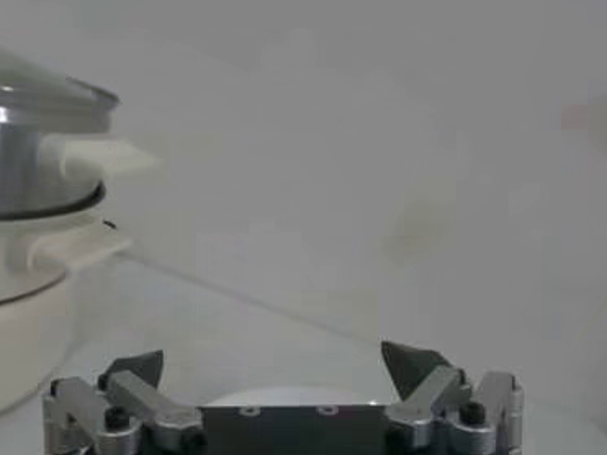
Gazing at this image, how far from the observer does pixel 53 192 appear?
0.321 metres

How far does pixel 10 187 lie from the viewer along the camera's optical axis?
0.961ft

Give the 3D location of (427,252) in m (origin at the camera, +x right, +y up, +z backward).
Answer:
(0.142, -0.030, -0.642)

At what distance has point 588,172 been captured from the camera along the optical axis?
1.971ft

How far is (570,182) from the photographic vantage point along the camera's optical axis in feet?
1.984

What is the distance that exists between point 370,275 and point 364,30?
28.1 centimetres

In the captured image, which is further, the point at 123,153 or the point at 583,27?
the point at 583,27

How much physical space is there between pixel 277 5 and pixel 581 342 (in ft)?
1.691

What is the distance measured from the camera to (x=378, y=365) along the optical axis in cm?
60.2

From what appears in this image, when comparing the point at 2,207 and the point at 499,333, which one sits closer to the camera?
the point at 2,207

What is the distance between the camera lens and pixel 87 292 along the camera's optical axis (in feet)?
1.846

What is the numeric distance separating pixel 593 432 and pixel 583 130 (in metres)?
0.327

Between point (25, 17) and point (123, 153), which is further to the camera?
point (25, 17)

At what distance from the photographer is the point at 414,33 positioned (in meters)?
0.601

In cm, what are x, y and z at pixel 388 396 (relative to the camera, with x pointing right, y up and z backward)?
(8.3, -16.8, -54.3)

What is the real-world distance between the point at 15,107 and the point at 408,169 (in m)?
0.442

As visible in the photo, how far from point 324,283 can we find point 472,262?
171 millimetres

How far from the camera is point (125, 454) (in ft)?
0.461

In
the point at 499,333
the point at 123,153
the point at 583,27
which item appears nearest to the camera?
the point at 123,153

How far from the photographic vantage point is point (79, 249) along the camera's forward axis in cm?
32.4

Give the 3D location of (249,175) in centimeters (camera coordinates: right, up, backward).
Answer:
(-6.7, 6.3, -65.9)

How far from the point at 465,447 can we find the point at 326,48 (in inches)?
21.09

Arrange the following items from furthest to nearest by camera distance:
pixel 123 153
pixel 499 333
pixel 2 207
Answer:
pixel 499 333, pixel 123 153, pixel 2 207
